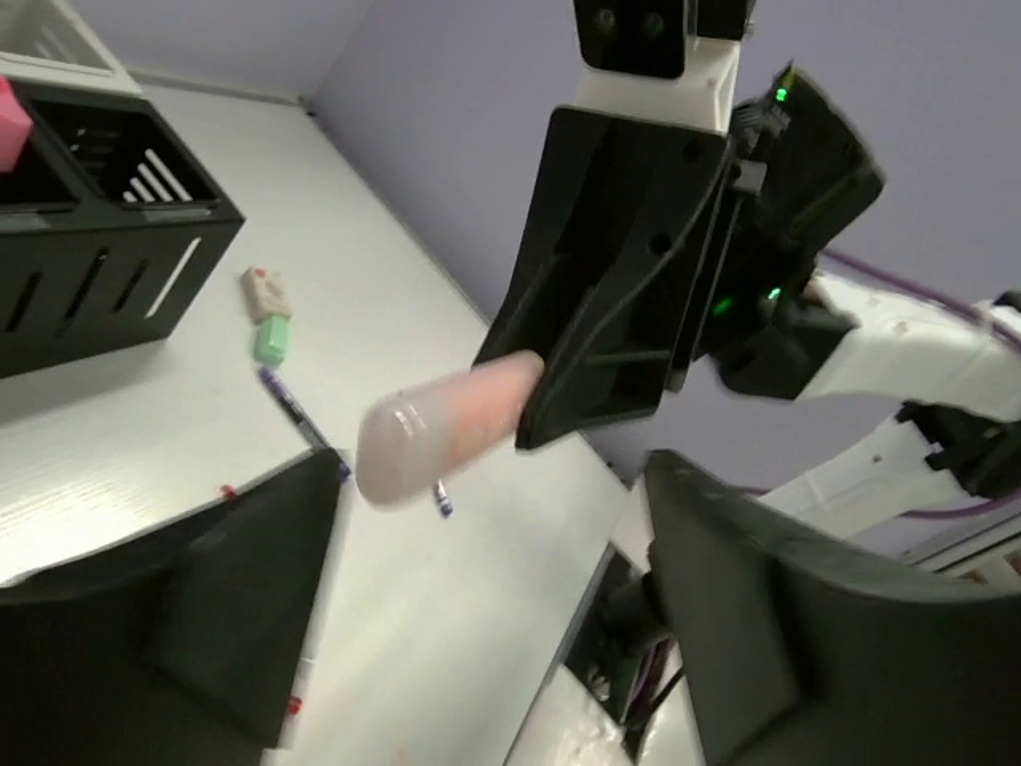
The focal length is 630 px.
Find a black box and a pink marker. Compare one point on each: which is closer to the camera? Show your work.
Black box: at (118, 227), depth ≈ 33.1 cm
Pink marker: at (431, 430), depth ≈ 13.1 cm
Compare the depths: 13.1 < 33.1
Answer: pink marker
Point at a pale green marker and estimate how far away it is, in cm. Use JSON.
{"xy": [275, 331], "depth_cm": 53.6}
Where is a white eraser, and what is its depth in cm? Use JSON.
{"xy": [264, 286], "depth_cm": 55.7}
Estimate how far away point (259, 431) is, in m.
0.477
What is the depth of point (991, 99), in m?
0.628
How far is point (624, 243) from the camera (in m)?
0.213
